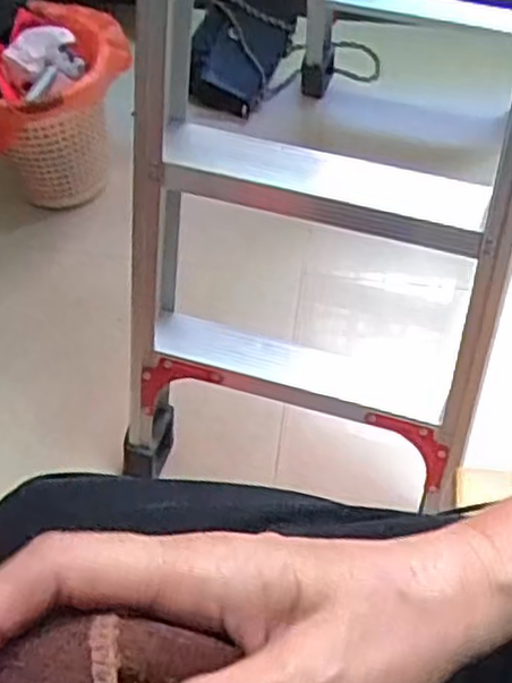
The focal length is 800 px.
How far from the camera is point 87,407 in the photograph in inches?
46.62

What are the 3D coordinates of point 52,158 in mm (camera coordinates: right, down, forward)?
(-290, -261, 1177)

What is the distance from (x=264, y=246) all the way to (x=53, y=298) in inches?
13.14

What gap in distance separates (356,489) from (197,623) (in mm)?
996

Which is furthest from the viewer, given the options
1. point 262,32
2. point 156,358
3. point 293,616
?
point 262,32

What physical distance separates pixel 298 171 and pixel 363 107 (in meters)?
0.679

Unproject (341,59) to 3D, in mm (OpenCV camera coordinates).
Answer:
(143, -469, 1363)

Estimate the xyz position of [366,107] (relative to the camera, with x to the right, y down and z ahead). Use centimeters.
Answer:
(18.7, -39.5, 137.5)

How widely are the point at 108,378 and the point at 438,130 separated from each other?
70.5 centimetres

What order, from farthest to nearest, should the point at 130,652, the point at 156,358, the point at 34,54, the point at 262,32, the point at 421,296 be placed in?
the point at 262,32 → the point at 421,296 → the point at 34,54 → the point at 156,358 → the point at 130,652

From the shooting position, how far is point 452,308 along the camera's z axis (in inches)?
49.78

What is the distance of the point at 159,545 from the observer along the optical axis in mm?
216

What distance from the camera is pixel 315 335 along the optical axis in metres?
1.320

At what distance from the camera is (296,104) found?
1.365 metres

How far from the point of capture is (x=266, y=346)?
2.988 feet

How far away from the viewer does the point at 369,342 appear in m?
1.320

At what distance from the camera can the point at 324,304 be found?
49.93 inches

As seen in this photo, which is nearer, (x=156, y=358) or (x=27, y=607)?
(x=27, y=607)

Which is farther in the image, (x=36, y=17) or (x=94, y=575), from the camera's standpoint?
(x=36, y=17)

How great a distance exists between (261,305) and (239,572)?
107.1cm

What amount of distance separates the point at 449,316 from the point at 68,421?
609mm

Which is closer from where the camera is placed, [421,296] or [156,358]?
[156,358]

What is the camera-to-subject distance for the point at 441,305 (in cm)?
125.6
